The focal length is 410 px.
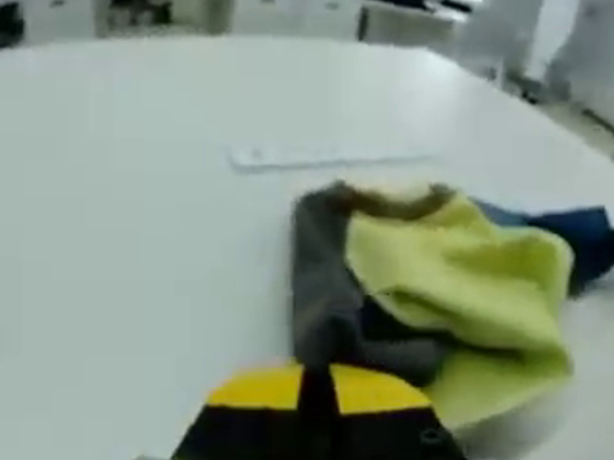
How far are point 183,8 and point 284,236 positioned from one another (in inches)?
172.39

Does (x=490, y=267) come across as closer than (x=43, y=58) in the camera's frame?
Yes

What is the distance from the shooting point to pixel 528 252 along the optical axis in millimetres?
284

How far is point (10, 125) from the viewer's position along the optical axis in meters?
0.41

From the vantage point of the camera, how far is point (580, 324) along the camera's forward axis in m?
0.28

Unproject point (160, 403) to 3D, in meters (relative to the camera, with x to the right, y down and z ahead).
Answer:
(-0.080, 0.097, 0.200)

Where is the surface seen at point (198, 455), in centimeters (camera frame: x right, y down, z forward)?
(-2.2, 4.6, 7.1)

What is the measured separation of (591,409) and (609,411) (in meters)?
0.02

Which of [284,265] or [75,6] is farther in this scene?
[75,6]

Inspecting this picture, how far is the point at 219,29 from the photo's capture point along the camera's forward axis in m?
2.27

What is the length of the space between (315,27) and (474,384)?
2.31 meters

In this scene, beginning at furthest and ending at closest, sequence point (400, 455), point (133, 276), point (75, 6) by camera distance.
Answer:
point (75, 6) > point (133, 276) > point (400, 455)

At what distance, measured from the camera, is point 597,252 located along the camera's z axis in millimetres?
318

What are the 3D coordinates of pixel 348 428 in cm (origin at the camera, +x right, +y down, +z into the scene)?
(0.9, 4.4, 8.2)

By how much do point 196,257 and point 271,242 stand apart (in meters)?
0.06

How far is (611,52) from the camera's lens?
3.22 meters

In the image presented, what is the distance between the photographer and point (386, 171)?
444mm

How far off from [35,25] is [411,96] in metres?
1.91

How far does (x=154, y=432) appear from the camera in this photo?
0.18m

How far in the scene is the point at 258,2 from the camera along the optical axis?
76.44 inches

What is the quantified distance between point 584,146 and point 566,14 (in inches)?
155.32

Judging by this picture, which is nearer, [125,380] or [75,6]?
[125,380]

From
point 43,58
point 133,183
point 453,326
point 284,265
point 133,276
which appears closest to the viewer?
point 453,326
